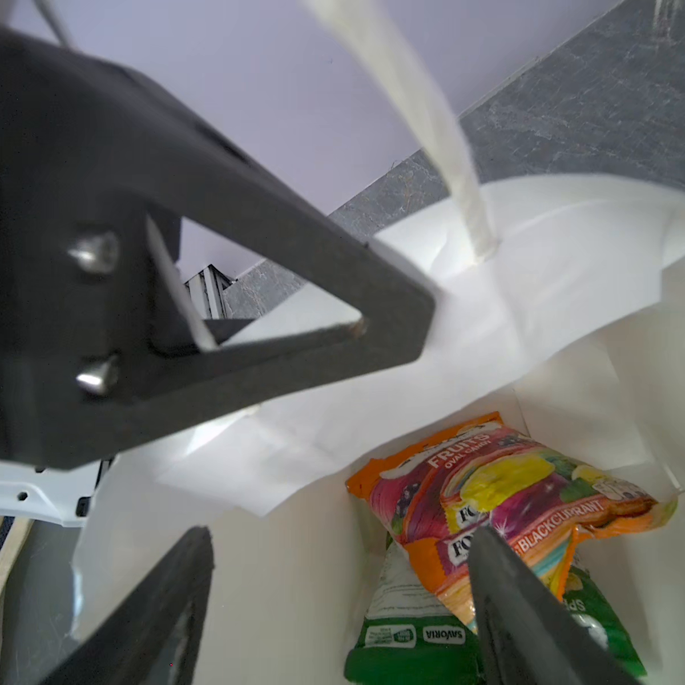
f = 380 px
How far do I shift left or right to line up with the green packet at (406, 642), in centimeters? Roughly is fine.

4 centimeters to the right

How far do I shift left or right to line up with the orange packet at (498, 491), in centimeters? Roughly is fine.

8 centimeters to the right

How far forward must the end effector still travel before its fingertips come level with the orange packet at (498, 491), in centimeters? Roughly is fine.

approx. 8 centimeters

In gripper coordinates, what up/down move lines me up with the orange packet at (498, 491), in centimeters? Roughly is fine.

7 centimeters down

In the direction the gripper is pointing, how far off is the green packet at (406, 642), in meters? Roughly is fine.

approx. 0.05 meters

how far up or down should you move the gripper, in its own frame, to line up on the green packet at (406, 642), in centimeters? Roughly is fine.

14 centimeters down

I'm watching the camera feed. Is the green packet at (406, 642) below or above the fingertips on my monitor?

below

